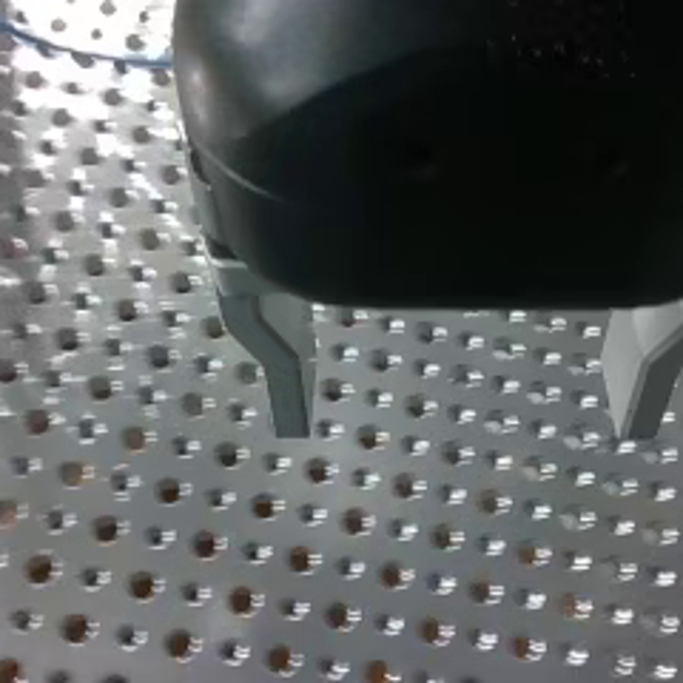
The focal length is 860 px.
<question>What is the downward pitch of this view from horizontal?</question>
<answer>approximately 62°</answer>
